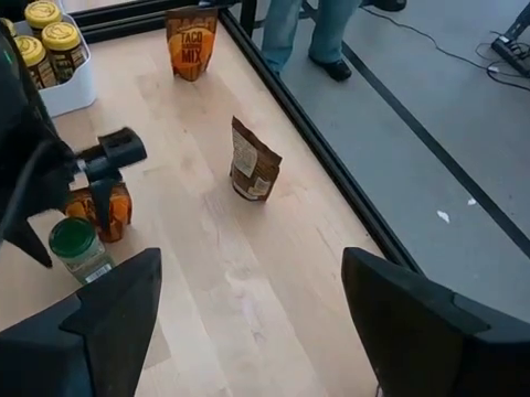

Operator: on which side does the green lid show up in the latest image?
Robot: left
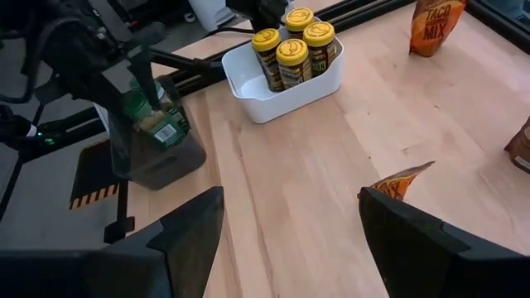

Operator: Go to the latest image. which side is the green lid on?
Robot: left
